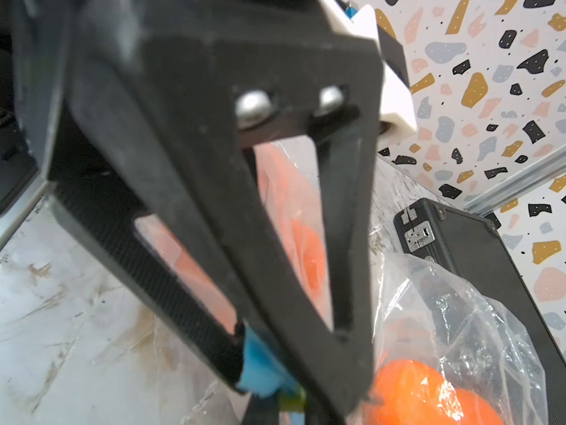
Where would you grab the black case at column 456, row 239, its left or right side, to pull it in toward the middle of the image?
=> Left
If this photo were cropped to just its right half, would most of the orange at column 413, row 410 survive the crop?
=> Yes
